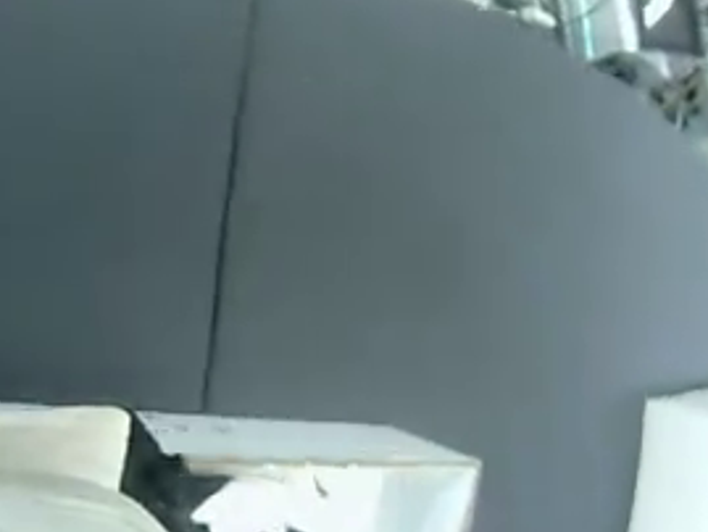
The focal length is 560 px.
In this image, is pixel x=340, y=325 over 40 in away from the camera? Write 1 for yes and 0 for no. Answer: 0
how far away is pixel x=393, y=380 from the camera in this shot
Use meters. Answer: About 0.396 m from the camera.
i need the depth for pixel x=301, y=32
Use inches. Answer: I'd estimate 15.2 in.
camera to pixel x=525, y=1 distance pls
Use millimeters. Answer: Close to 1558 mm.
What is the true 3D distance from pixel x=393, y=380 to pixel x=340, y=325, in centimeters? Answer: Roughly 5.8 cm.
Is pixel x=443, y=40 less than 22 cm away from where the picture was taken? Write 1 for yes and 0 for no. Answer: 0
